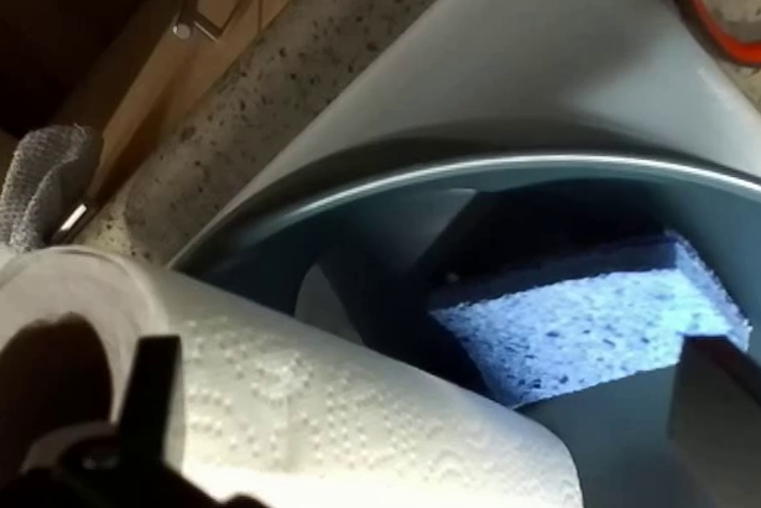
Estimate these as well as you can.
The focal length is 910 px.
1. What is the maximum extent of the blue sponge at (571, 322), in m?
0.103
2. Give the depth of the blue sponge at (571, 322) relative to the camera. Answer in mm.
358
